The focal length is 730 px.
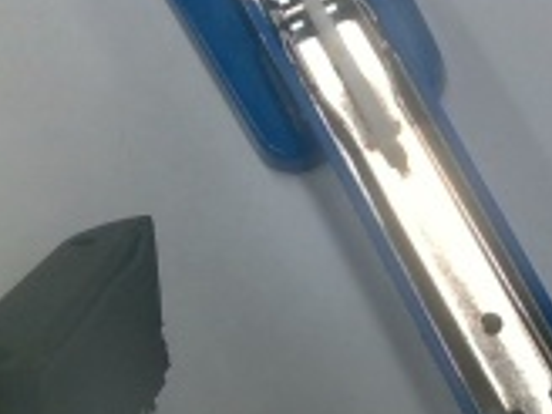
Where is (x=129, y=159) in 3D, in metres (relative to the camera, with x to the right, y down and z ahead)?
(-0.035, -0.011, 0.183)

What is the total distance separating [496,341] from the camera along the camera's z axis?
13.1 centimetres

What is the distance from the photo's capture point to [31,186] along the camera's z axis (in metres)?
0.19

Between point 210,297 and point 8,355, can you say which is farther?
point 210,297

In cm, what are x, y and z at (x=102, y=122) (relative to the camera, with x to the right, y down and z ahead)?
(-4.2, -2.1, 18.6)

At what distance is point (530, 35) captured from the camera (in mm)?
174

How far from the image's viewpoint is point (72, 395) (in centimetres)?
7.1

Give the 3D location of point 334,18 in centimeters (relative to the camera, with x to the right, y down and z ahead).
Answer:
(1.2, -3.9, 15.0)

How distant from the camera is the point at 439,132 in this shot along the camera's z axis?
5.63 inches

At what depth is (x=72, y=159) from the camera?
18.5 cm

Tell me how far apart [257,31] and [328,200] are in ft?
0.14

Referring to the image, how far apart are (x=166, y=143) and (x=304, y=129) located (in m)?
0.04

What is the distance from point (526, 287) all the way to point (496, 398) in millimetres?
21

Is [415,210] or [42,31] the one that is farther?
[42,31]

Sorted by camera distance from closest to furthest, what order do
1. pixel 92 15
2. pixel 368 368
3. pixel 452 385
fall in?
pixel 452 385
pixel 368 368
pixel 92 15

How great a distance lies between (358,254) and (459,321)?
0.04 m

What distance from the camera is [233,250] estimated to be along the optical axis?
0.18 metres

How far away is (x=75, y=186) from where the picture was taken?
184 mm

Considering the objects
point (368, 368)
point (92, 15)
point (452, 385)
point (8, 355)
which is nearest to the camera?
point (8, 355)

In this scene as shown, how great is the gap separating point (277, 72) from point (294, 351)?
0.06 m

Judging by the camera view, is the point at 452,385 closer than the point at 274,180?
Yes

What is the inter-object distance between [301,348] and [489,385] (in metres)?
0.05

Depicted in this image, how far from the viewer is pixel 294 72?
0.499 ft
